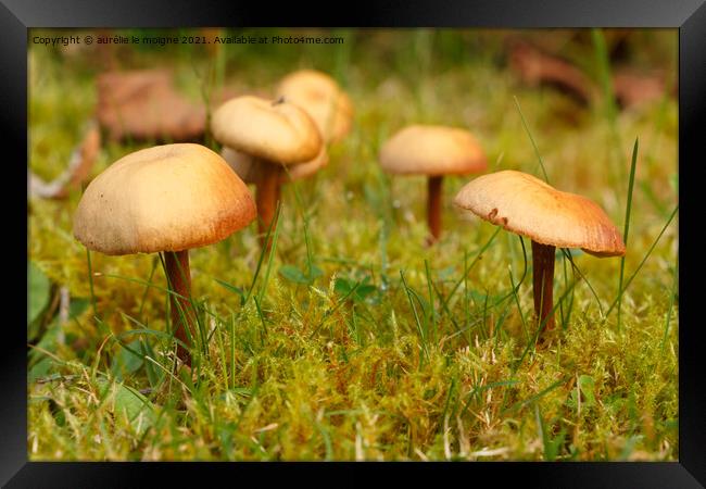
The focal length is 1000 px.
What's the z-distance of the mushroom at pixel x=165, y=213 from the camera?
roughly 0.174 m
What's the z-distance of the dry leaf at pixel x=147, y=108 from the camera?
roughly 0.352 m
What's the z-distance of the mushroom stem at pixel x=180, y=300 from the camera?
roughly 0.202 m
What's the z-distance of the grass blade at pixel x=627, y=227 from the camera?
roughly 0.204 m
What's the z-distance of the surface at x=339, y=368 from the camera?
roughly 0.190 m
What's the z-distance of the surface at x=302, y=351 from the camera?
roughly 0.198 m
